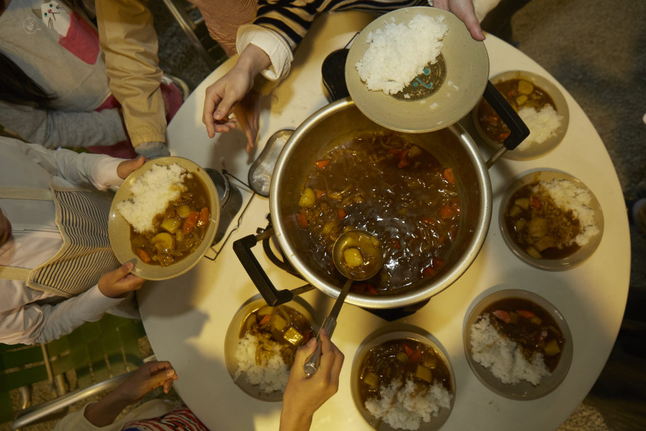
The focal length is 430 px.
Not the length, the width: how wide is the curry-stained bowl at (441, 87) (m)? 0.222 meters.
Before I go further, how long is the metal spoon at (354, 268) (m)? 0.264 meters.
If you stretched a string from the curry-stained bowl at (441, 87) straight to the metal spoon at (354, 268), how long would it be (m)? 0.323 meters.
